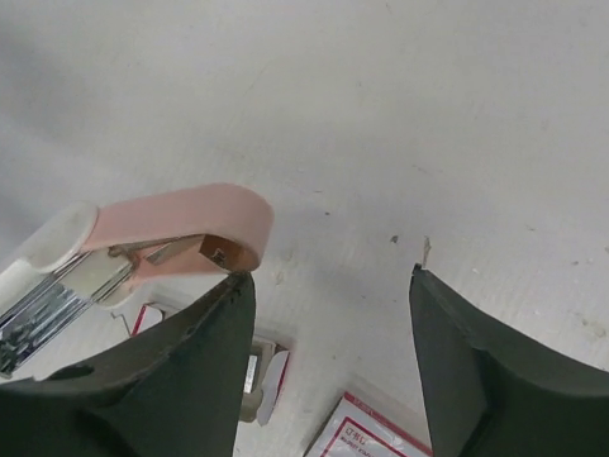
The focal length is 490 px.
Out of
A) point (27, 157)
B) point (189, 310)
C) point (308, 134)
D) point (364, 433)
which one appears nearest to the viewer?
point (189, 310)

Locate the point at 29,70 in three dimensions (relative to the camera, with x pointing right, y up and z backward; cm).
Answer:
(-14.8, 8.6, -27.3)

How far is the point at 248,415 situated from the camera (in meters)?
0.24

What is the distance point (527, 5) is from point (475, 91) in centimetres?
5.0

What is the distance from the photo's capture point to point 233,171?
25.3cm

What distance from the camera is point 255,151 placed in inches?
9.89

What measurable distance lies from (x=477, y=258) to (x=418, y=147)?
2.41 inches

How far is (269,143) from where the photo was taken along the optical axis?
9.86 inches

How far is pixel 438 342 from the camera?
110mm

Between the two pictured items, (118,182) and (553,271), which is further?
(118,182)

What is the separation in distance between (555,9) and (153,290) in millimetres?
245

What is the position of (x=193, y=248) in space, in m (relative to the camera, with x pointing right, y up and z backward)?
(-0.031, -0.006, -0.142)

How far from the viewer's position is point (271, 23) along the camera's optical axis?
0.830ft

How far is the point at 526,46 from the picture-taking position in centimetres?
23.3

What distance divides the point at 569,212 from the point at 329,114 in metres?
0.12

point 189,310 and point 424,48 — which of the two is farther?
point 424,48

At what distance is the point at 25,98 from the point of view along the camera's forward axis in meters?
0.27

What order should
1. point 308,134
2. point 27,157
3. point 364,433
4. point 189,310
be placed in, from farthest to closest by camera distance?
point 27,157
point 308,134
point 364,433
point 189,310

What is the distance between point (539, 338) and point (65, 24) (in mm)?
293

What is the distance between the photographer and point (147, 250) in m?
0.15

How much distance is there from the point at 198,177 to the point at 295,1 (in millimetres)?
103

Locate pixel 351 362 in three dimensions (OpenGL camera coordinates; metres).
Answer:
(0.023, -0.065, -0.239)

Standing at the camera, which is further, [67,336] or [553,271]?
[67,336]
